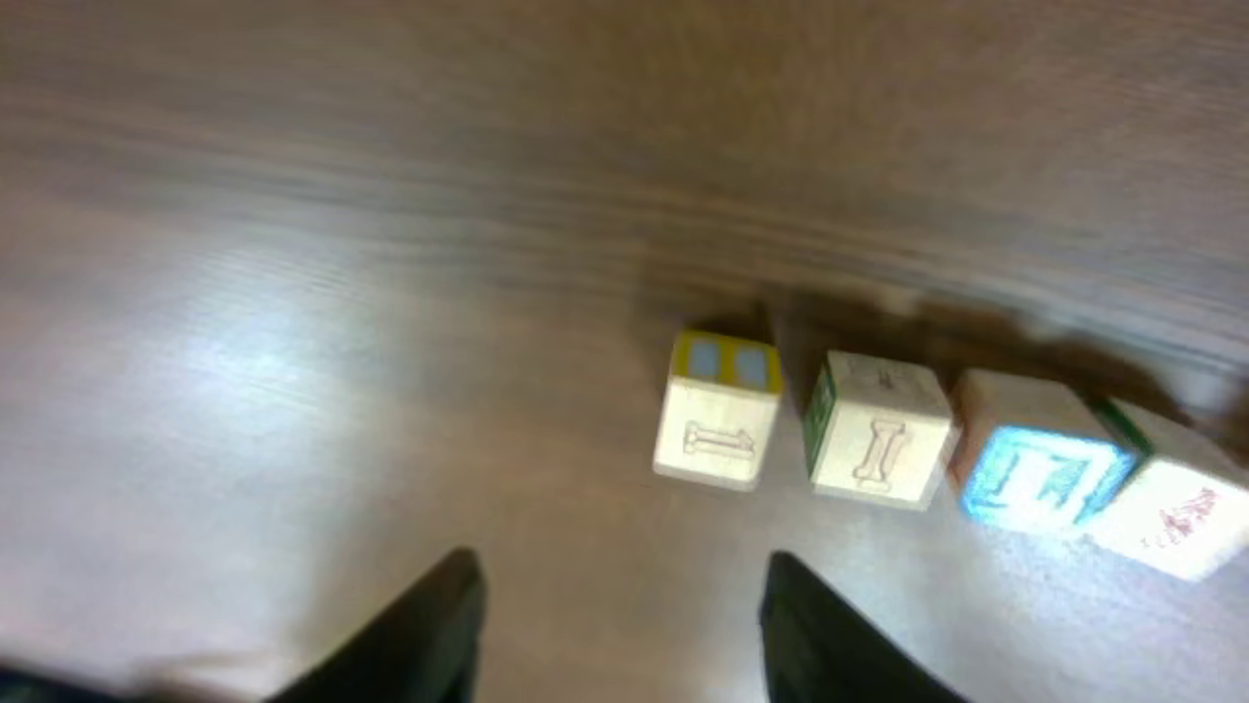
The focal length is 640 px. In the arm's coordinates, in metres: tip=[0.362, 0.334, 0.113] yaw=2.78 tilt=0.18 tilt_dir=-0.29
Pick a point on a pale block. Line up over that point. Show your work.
Pale block: pixel (879, 426)
Going straight down, the gripper lands at: (688, 305)
Offset right in the picture ≈ 0.056 m
Offset up in the picture ≈ -0.020 m
Picture right, in the arm's axes = (cos(yaw), sin(yaw)) = (cos(2.78), sin(2.78)) = (-0.935, 0.354)
Picture up, in the arm's axes = (-sin(yaw), cos(yaw)) = (-0.354, -0.935)
Move = offset right · picture right + offset up · picture up = 0.056 · (-0.935, 0.354) + (-0.020) · (-0.354, -0.935) = (-0.045, 0.039) m
Target = tip + move = (0.362, 0.334) + (-0.045, 0.039) = (0.317, 0.373) m
Length of the move = √((-0.045)² + 0.039²) = 0.060 m
Lined up to begin with (within 0.02 m)? 0.060 ≥ 0.02, so no
